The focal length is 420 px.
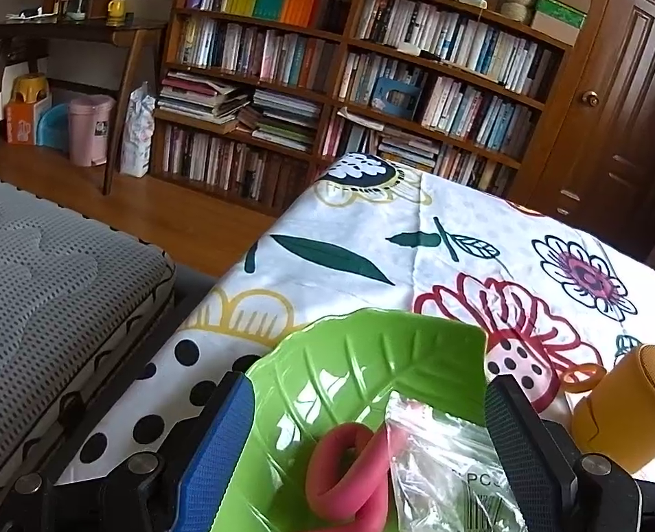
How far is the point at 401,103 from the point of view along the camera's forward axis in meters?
1.54

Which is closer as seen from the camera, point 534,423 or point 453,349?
point 534,423

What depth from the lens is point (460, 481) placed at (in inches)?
6.61

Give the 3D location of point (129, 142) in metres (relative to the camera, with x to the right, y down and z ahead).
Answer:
(-0.945, -0.576, 1.784)

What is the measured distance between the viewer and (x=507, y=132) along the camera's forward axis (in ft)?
4.87

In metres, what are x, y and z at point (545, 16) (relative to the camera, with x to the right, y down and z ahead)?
(0.784, -0.937, 1.213)

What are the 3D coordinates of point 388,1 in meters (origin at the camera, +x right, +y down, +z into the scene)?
(0.211, -1.004, 1.368)

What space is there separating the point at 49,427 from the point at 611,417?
2.233 ft

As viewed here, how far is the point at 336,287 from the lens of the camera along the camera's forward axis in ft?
1.08

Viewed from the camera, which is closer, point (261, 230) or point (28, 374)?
point (28, 374)

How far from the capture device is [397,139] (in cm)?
159.9

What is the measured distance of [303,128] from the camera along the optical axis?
1.67 metres

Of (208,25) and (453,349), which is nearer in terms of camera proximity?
(453,349)

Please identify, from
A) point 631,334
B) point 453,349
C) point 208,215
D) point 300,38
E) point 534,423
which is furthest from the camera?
point 208,215

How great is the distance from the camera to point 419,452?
181mm

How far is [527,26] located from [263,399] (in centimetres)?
158.3

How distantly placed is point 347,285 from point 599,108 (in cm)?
172.6

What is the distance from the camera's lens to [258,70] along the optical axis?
162.3 centimetres

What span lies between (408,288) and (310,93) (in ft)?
4.68

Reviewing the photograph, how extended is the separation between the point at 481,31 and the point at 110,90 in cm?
185.3

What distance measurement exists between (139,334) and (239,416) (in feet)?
2.38

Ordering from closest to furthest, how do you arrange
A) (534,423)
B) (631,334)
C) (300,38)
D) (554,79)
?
(534,423) → (631,334) → (554,79) → (300,38)

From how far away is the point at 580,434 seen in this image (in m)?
0.23
